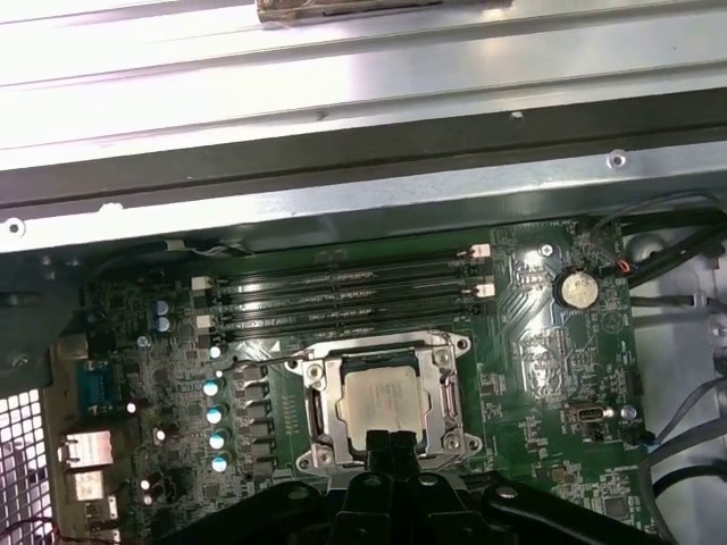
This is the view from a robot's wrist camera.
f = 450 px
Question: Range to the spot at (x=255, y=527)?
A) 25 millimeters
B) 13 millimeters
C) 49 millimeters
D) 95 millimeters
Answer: D

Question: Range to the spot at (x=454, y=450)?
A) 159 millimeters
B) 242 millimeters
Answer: B

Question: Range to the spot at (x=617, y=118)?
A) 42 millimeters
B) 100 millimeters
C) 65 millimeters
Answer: B

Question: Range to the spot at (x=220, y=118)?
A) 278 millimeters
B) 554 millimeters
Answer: A

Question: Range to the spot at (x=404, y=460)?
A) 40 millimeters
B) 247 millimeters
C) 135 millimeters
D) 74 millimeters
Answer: C

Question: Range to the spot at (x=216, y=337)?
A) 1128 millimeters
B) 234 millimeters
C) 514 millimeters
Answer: B

